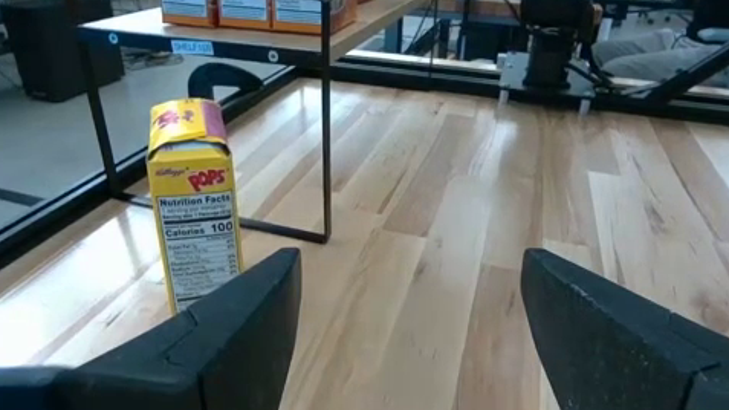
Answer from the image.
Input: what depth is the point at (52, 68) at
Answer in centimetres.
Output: 301.3cm
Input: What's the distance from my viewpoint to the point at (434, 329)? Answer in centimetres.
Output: 31.1cm
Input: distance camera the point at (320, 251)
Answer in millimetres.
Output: 379mm
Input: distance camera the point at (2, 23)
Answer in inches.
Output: 129.6in
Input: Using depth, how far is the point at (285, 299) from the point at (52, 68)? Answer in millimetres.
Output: 3587mm
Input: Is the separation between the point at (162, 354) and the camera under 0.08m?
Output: yep
